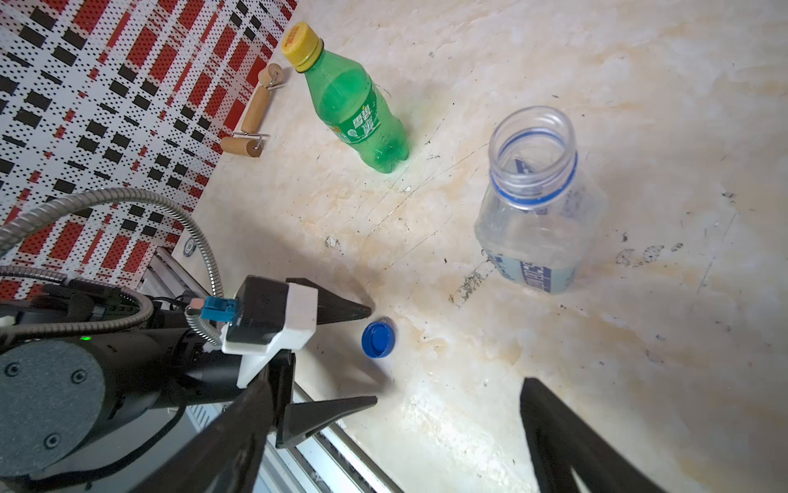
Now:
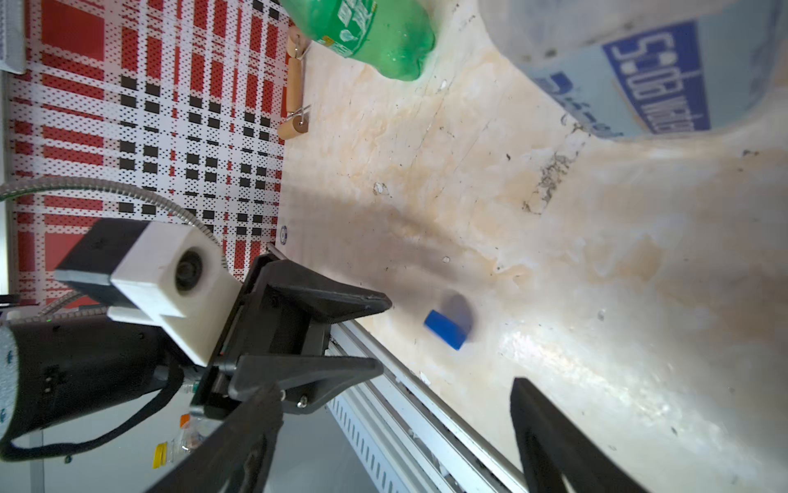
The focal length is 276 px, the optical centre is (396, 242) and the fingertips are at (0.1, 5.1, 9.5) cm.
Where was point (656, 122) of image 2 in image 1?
[530, 283]
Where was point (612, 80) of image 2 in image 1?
[518, 267]
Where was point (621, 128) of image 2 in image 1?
[514, 278]
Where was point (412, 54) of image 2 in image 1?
[389, 155]
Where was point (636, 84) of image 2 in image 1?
[527, 272]
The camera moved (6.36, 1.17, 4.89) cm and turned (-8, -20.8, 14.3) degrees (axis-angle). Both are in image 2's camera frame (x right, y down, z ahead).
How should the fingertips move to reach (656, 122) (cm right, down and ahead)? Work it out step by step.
Match in image 1: (530, 283)
Lens distortion: small, but non-square pixels can throw off triangulation
Depth by eye ≈ 10.9 cm
Right of the camera ≈ 10.3 cm
Down from the camera ≈ -4.4 cm
From the fingertips = (right, down, depth) − fingertips = (10.3, -4.4, 10.9) − (0.1, 5.1, 9.5) = (10.2, -9.5, 1.4) cm
Would closing now pinch that exact spot? no
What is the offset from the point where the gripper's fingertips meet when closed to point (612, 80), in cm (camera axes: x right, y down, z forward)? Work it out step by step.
Match in image 1: (518, 267)
Lens distortion: small, but non-square pixels can throw off triangulation
Depth by eye ≈ 8.3 cm
Right of the camera ≈ 6.5 cm
Down from the camera ≈ -4.5 cm
From the fingertips = (right, down, depth) − fingertips = (6.5, -4.5, 8.3) − (0.1, 5.1, 9.5) = (6.4, -9.6, -1.2) cm
Would closing now pinch that exact spot? no
